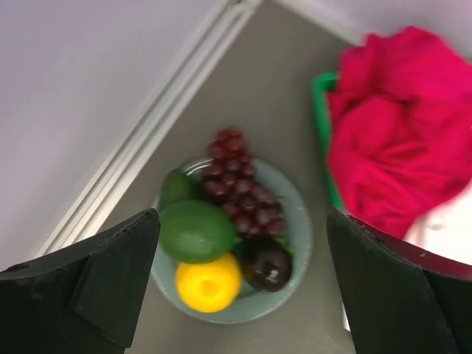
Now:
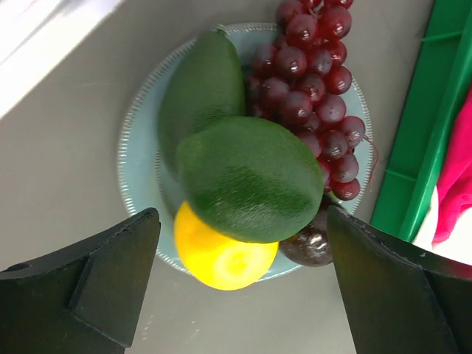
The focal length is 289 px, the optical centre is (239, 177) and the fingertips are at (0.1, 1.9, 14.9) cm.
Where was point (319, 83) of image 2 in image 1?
[232, 176]
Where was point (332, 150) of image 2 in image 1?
[244, 208]
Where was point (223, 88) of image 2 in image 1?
[178, 192]
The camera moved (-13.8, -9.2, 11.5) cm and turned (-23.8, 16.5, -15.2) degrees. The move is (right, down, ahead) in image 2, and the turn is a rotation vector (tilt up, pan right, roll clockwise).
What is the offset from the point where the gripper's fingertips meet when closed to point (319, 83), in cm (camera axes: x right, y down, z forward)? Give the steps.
Same point in image 1: (232, 176)
Lens distortion: small
Without the rotation = (232, 176) rotated by (23.8, -16.5, 15.2) degrees = (159, 31)
Parallax in x = 159 - 319 = -160 px
Pixels from centre = 159 - 239 = -80 px
Depth = (focal length * move right - pixels from centre * move ahead) / parallax = (289 * (-13.8) - (-80) * 11.5) / (-160) = (-3988.2 - (-920)) / (-160) = -3068.2 / (-160) = 19.2 cm
Right of the camera = (x - centre x) * depth / focal length = (319 - 239) * 19.2 / 289 = 5.3 cm
Down from the camera = (y - centre y) * depth / focal length = (83 - 177) * 19.2 / 289 = -6.2 cm
Offset = (right, down, depth) - fingertips = (5.3, -6.2, 19.2) - (0.1, 1.9, 14.9) = (5.2, -8.1, 4.3) cm
Is that point where the fingertips would close? no
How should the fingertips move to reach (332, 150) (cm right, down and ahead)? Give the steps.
Same point in image 1: (244, 208)
Lens distortion: small
Without the rotation = (244, 208) rotated by (23.8, -16.5, 15.2) degrees = (165, 73)
Parallax in x = 165 - 332 = -167 px
Pixels from centre = 165 - 239 = -74 px
Depth = (focal length * move right - pixels from centre * move ahead) / parallax = (289 * (-13.8) - (-74) * 11.5) / (-167) = (-3988.2 - (-851)) / (-167) = -3137.2 / (-167) = 18.8 cm
Right of the camera = (x - centre x) * depth / focal length = (332 - 239) * 18.8 / 289 = 6.0 cm
Down from the camera = (y - centre y) * depth / focal length = (150 - 177) * 18.8 / 289 = -1.8 cm
Offset = (right, down, depth) - fingertips = (6.0, -1.8, 18.8) - (0.1, 1.9, 14.9) = (5.9, -3.7, 3.9) cm
Is that point where the fingertips would close? no
